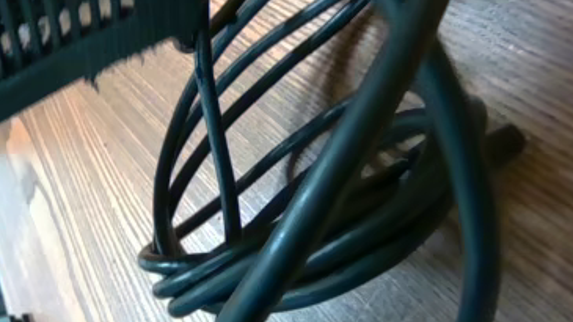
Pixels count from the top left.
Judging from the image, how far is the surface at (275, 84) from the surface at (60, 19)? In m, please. 0.128
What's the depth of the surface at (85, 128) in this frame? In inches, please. 15.0
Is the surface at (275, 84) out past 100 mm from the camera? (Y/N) Y
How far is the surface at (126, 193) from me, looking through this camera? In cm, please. 32.6
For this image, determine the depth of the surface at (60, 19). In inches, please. 4.3
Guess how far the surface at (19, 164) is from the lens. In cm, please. 51.2
